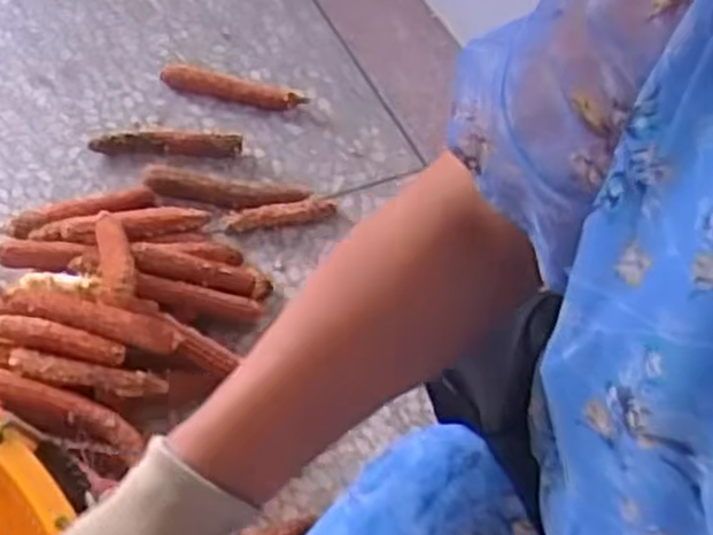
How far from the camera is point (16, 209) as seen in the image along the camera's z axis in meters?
1.03

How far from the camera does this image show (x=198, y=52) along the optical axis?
4.059 ft

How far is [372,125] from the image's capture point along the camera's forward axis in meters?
1.19

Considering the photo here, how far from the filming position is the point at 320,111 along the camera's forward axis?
3.929 feet

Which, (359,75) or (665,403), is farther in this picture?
(359,75)

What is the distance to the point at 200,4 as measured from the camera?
1.29m

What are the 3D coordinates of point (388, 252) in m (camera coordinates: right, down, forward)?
(0.012, -0.008, 0.398)

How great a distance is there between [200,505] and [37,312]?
572 mm

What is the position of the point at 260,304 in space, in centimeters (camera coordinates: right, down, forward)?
(-11.5, 4.2, 98.8)

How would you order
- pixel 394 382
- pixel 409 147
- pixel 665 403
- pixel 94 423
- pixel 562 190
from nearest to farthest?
1. pixel 665 403
2. pixel 562 190
3. pixel 394 382
4. pixel 94 423
5. pixel 409 147

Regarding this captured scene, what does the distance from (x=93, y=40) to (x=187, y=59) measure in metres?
0.16

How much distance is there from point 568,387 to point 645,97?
98mm

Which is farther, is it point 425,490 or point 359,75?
point 359,75

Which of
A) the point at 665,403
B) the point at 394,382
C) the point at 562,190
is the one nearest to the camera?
the point at 665,403

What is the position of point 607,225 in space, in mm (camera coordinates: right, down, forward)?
(74, -15, 277)

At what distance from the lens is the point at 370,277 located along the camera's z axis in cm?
39.9

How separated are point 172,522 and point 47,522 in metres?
0.23

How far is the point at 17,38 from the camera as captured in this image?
1.21m

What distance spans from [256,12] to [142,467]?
105.3cm

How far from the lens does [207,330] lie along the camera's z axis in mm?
969

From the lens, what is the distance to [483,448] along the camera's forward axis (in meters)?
0.47

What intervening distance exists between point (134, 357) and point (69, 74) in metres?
0.53

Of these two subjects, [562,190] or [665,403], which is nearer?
[665,403]
